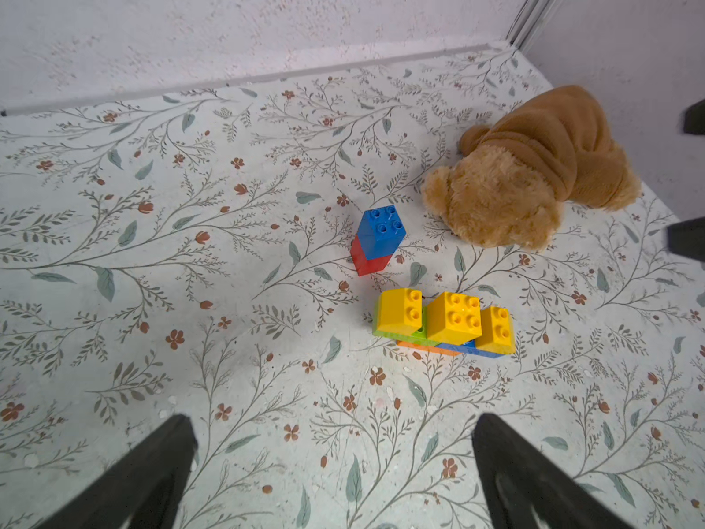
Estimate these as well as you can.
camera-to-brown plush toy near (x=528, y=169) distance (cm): 30.8
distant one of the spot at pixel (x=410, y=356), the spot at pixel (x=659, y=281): spot at pixel (x=659, y=281)
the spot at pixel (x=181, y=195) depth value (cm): 33.5
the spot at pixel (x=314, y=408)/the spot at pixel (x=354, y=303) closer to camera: spot at pixel (x=314, y=408)
